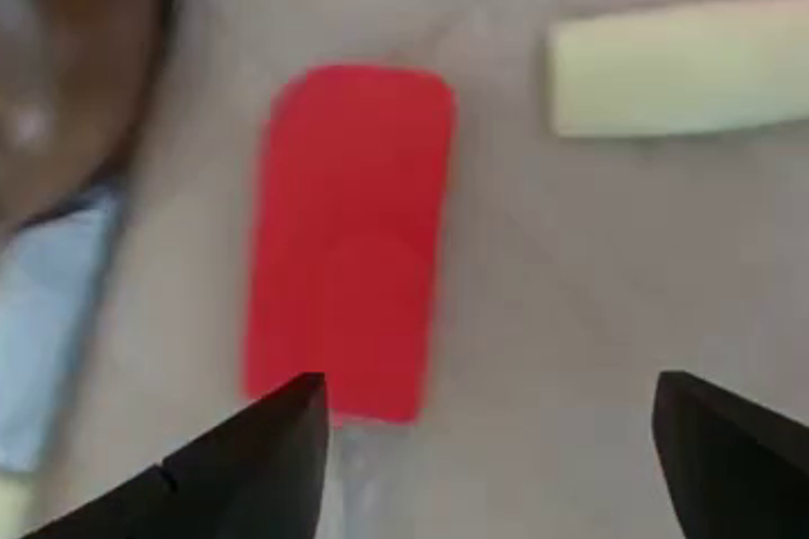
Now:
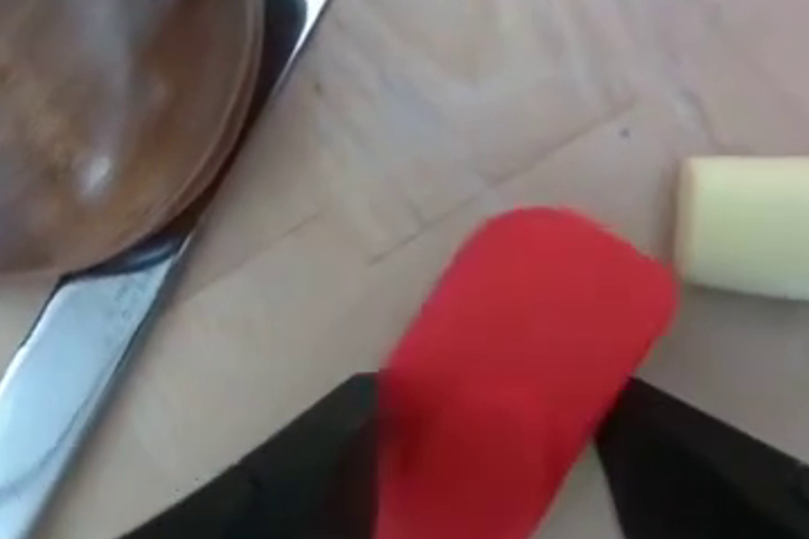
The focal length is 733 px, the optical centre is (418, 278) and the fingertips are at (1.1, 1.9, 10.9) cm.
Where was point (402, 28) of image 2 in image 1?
out of view
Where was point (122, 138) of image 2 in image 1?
[46, 91]
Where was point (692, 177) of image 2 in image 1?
[552, 43]
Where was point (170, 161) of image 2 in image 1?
[97, 106]
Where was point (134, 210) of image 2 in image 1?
[73, 156]
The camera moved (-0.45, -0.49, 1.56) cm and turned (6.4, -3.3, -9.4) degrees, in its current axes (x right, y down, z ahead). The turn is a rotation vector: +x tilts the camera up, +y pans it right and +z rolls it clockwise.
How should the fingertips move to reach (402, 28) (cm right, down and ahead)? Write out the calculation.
In image 1: out of view, so can't triangulate
Depth ≈ 10.1 cm
Right of the camera = (x − centre x) × depth / focal length = (402 − 418) × 10.1 / 733 = -0.2 cm
Down from the camera = (y − centre y) × depth / focal length = (28 − 278) × 10.1 / 733 = -3.4 cm
From the fingertips = (right, down, depth) − fingertips = (-0.2, -3.4, 10.1) − (1.1, 1.9, 10.9) = (-1.3, -5.3, -0.8) cm
Between the fingers? no
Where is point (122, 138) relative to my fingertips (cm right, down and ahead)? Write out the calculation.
In image 1: (46, 91)
Lens distortion: small, but the parallax is too slight for a reliable depth
Depth ≈ 9.6 cm
Right of the camera = (x − centre x) × depth / focal length = (122 − 418) × 9.6 / 733 = -3.9 cm
Down from the camera = (y − centre y) × depth / focal length = (138 − 278) × 9.6 / 733 = -1.8 cm
From the fingertips = (right, down, depth) − fingertips = (-3.9, -1.8, 9.6) − (1.1, 1.9, 10.9) = (-5.0, -3.7, -1.3) cm
Between the fingers? no
